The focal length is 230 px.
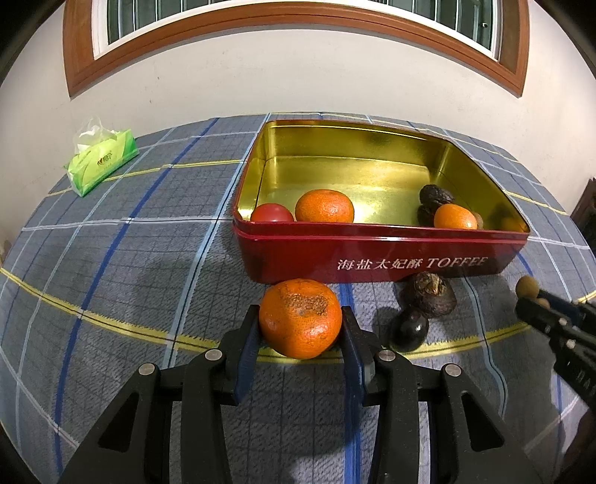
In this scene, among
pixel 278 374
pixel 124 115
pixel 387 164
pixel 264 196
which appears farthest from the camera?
pixel 124 115

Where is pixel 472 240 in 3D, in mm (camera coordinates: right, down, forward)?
(113, -8, 118)

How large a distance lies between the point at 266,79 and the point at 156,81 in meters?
0.31

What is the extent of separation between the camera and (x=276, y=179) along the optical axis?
0.752ft

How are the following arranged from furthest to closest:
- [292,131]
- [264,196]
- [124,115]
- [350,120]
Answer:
[124,115], [350,120], [292,131], [264,196]

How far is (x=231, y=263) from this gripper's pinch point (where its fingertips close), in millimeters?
61

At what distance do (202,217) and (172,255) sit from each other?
0.154 feet

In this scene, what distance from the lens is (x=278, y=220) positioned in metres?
0.15

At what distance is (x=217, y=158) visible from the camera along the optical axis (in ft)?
0.88

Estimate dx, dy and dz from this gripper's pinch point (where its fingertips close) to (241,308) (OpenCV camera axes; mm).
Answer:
(-35, 0, 5)

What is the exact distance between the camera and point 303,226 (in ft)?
0.37

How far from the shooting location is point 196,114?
1.626 feet

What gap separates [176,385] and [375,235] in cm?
11.4

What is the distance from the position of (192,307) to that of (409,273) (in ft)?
0.47

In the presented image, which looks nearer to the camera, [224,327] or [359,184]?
[224,327]

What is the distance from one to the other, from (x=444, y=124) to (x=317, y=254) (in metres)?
0.72

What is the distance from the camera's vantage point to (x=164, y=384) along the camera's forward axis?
62 mm

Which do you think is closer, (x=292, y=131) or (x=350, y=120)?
(x=292, y=131)

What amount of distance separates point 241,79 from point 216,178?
411 millimetres

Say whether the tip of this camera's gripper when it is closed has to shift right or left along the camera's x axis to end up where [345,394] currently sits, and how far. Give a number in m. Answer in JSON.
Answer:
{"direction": "right", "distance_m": 0.024}

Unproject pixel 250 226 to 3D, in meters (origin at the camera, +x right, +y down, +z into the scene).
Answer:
(-0.024, -0.013, 0.112)

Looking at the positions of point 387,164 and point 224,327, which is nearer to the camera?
point 224,327

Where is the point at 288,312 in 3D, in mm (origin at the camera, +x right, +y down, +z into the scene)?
(-4, 26, 98)

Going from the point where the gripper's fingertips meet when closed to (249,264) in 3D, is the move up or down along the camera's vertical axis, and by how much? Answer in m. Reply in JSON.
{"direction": "up", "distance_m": 0.028}

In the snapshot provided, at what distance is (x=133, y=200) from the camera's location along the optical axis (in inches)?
8.48

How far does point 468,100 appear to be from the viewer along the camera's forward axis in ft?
1.47

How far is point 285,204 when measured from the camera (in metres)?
0.20
